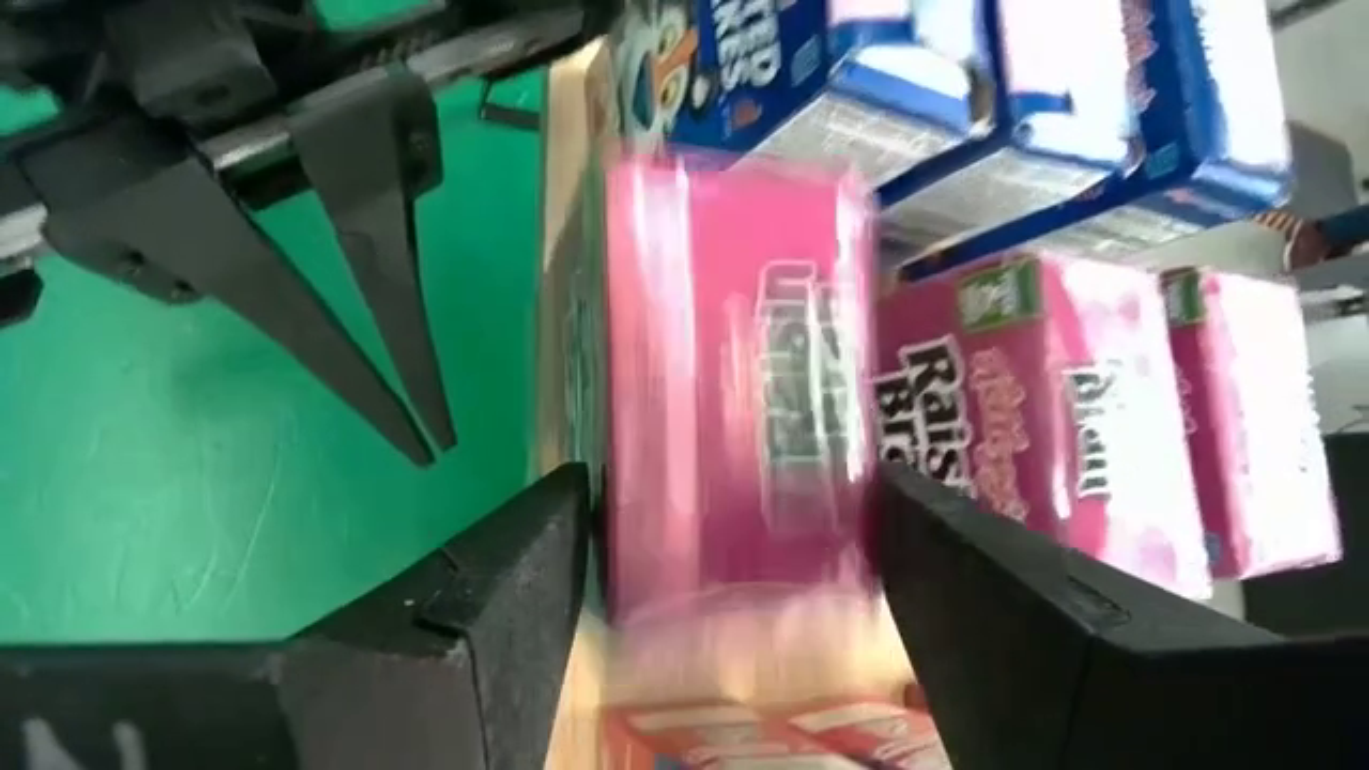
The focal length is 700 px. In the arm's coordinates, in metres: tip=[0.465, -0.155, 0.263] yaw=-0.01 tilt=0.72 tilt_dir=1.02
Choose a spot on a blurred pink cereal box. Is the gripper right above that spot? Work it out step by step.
Blurred pink cereal box: at (736, 407)
Where the gripper would land: (747, 499)
Error right in the picture ≈ -0.007 m
Error up in the picture ≈ 0.012 m
Picture right, in the arm's axes = (cos(yaw), sin(yaw)) = (cos(-0.01), sin(-0.01)) = (1.000, -0.010)
Picture up, in the arm's axes = (-sin(yaw), cos(yaw)) = (0.010, 1.000)
Move = error right × picture right + error up × picture up = -0.007 × (1.000, -0.010) + 0.012 × (0.010, 1.000) = (-0.007, 0.012) m
Goal = tip + move = (0.465, -0.155) + (-0.007, 0.012) = (0.458, -0.143) m
Length of the move = √((-0.007)² + 0.012²) = 0.014 m
Lined up (within 0.02 m)? 0.014 < 0.02, so yes
